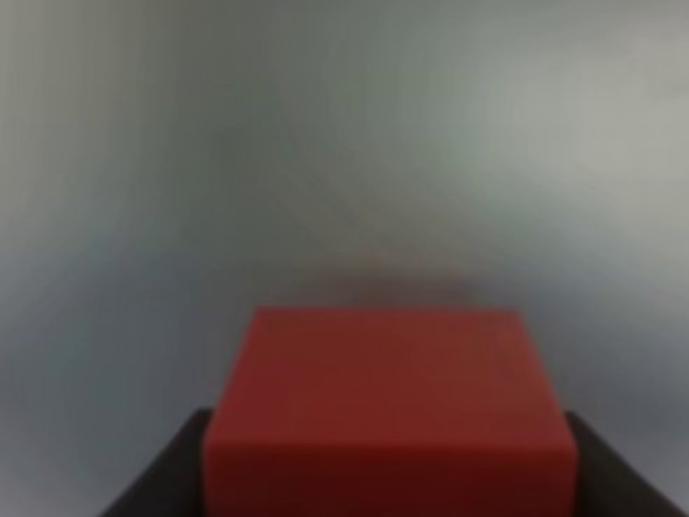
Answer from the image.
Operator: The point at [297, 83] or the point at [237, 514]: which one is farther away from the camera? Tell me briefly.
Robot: I think the point at [297, 83].
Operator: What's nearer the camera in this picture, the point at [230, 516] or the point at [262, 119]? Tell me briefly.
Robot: That's the point at [230, 516].
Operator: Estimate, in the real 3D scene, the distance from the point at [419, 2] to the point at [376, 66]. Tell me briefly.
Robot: Best guess: 1.2 cm.
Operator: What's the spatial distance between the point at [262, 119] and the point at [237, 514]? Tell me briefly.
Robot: The distance is about 6.8 cm.
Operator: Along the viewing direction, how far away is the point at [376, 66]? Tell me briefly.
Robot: Maybe 13.8 cm.
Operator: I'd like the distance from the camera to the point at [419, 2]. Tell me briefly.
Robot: Roughly 13.4 cm.
